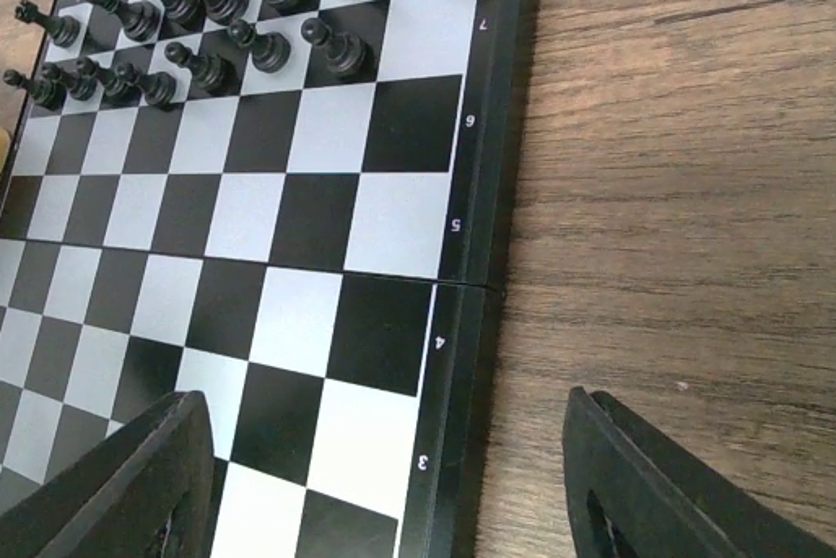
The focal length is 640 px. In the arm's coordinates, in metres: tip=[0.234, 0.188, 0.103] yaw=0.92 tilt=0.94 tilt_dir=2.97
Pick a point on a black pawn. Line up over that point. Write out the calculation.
Black pawn: at (272, 47)
Going straight down, the gripper lands at: (568, 434)
Gap right in the image ~ -0.087 m
Gap up in the image ~ 0.134 m
Image right, in the arm's axes = (cos(yaw), sin(yaw)) = (cos(0.92), sin(0.92)) = (0.606, 0.796)
Image up, in the arm's axes = (-sin(yaw), cos(yaw)) = (-0.796, 0.606)
Move = gap right * image right + gap up * image up = -0.087 * (0.606, 0.796) + 0.134 * (-0.796, 0.606) = (-0.159, 0.012) m
Goal = tip + move = (0.234, 0.188) + (-0.159, 0.012) = (0.075, 0.200) m
Length of the move = sqrt((-0.159)**2 + 0.012**2) = 0.159 m
Lined up already (within 0.02 m)? 0.159 >= 0.02, so no
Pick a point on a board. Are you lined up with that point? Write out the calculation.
Board: at (278, 243)
Going straight down, the gripper lands at: (568, 434)
Gap right in the image ~ -0.086 m
Gap up in the image ~ 0.062 m
Image right, in the arm's axes = (cos(yaw), sin(yaw)) = (cos(0.92), sin(0.92)) = (0.606, 0.796)
Image up, in the arm's axes = (-sin(yaw), cos(yaw)) = (-0.796, 0.606)
Move = gap right * image right + gap up * image up = -0.086 * (0.606, 0.796) + 0.062 * (-0.796, 0.606) = (-0.101, -0.031) m
Goal = tip + move = (0.234, 0.188) + (-0.101, -0.031) = (0.133, 0.157) m
Length of the move = sqrt((-0.101)**2 + (-0.031)**2) = 0.106 m
Lined up (within 0.02 m)? 0.106 >= 0.02, so no
